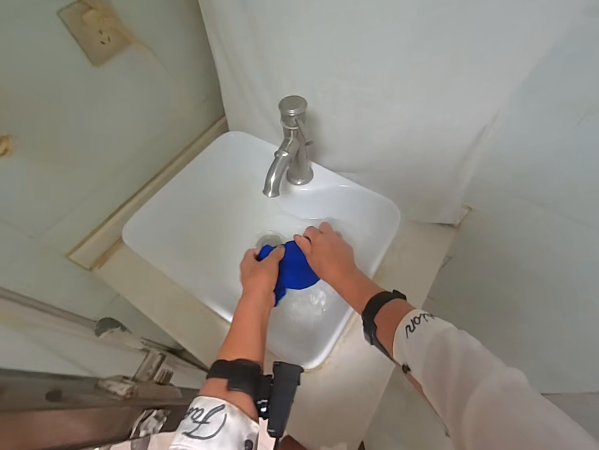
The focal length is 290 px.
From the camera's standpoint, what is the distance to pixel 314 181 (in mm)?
668

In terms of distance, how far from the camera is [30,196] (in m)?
0.53

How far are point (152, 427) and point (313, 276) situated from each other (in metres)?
0.30

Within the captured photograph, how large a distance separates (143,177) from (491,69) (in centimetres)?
76.4

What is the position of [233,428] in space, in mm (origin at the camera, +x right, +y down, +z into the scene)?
(-65, 202, 288)

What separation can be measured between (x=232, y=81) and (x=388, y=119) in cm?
39.0

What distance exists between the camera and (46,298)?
24.08 inches

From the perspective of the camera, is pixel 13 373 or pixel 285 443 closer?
pixel 13 373

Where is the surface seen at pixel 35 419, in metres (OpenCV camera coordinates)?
(-0.235, 0.174, 0.259)

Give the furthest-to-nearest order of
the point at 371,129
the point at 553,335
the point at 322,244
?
the point at 553,335
the point at 371,129
the point at 322,244

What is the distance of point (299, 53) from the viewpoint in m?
0.57

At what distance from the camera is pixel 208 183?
2.045ft

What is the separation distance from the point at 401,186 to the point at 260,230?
34.2 centimetres

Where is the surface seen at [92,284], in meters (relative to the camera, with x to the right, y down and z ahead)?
(-0.491, 0.142, 0.687)

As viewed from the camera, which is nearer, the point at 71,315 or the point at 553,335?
the point at 71,315

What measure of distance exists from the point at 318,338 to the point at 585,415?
2.261 feet

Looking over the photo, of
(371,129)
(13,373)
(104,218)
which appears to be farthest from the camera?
(104,218)

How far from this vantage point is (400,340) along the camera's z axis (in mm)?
350

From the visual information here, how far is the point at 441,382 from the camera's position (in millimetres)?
298

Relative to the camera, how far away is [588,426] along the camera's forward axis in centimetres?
67.9

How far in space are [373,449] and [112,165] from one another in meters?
1.23

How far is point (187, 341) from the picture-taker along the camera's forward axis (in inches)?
23.88

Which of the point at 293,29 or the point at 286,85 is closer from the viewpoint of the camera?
the point at 293,29
